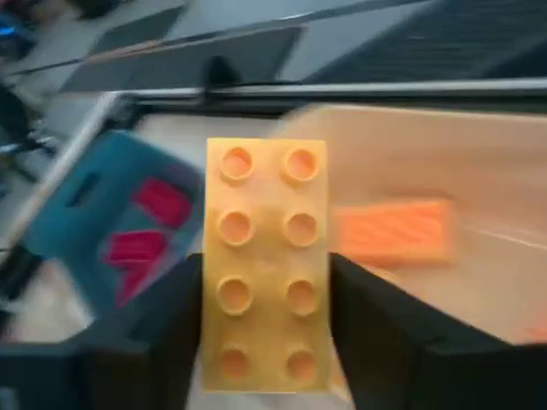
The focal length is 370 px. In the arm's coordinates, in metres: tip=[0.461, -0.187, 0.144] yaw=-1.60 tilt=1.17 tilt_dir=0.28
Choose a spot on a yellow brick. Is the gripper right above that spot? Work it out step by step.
Yellow brick: pixel (264, 268)
Going straight down, the gripper lands at: (263, 269)
Error right in the image ≈ 0.007 m
Error up in the image ≈ -0.008 m
Image right, in the arm's axes = (cos(yaw), sin(yaw)) = (cos(-1.60), sin(-1.60)) = (-0.029, -1.000)
Image up, in the arm's axes = (-sin(yaw), cos(yaw)) = (1.000, -0.029)
Move = error right × image right + error up × image up = 0.007 × (-0.029, -1.000) + (-0.008) × (1.000, -0.029) = (-0.008, -0.007) m
New position = tip + move = (0.461, -0.187) + (-0.008, -0.007) = (0.453, -0.194) m
Length of the move = √((-0.008)² + (-0.007)²) = 0.011 m
Lined up (within 0.02 m)? 0.011 < 0.02, so yes
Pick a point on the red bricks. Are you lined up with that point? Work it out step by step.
Red bricks: pixel (136, 246)
Going straight down, the gripper lands at: (263, 269)
Error right in the image ≈ -0.190 m
Error up in the image ≈ 0.142 m
Image right, in the arm's axes = (cos(yaw), sin(yaw)) = (cos(-1.60), sin(-1.60)) = (-0.029, -1.000)
Image up, in the arm's axes = (-sin(yaw), cos(yaw)) = (1.000, -0.029)
Move = error right × image right + error up × image up = -0.190 × (-0.029, -1.000) + 0.142 × (1.000, -0.029) = (0.148, 0.186) m
New position = tip + move = (0.461, -0.187) + (0.148, 0.186) = (0.609, -0.001) m
Length of the move = √(0.148² + 0.186²) = 0.238 m
Lined up (within 0.02 m)? 0.238 ≥ 0.02, so no
